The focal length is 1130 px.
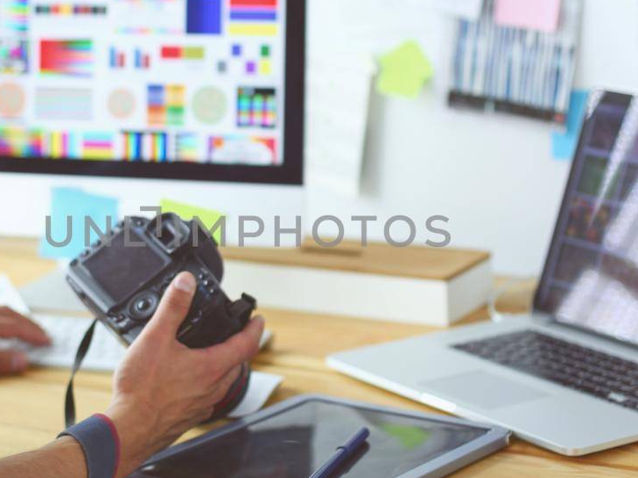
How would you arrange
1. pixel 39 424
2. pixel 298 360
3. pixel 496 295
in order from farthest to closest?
pixel 496 295 > pixel 298 360 > pixel 39 424

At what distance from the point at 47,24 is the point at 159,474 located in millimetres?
679

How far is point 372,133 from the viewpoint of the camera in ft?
5.17

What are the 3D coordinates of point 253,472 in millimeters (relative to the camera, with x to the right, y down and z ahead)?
(-51, 178, 860)

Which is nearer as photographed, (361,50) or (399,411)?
(399,411)

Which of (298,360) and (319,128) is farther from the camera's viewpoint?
(319,128)

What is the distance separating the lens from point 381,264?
1.35m

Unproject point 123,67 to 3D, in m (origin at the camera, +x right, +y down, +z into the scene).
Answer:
(-0.23, -0.20, 1.33)

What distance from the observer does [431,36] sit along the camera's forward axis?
1518mm

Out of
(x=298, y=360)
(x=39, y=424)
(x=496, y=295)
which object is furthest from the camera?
(x=496, y=295)

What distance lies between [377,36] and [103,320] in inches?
27.2

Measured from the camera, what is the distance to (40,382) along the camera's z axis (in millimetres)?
1116

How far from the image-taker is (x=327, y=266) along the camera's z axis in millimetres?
1344

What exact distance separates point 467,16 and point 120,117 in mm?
482

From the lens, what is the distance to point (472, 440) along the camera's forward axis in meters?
0.93

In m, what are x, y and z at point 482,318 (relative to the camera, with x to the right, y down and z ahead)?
(0.19, 0.09, 1.34)

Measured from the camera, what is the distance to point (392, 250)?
1.44 m

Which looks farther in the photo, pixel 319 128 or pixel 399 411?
pixel 319 128

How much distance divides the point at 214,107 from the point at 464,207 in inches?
16.2

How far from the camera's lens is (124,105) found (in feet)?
4.36

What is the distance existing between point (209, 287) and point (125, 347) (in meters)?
0.19

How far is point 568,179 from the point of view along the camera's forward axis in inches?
49.7

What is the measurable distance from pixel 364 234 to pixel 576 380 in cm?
49
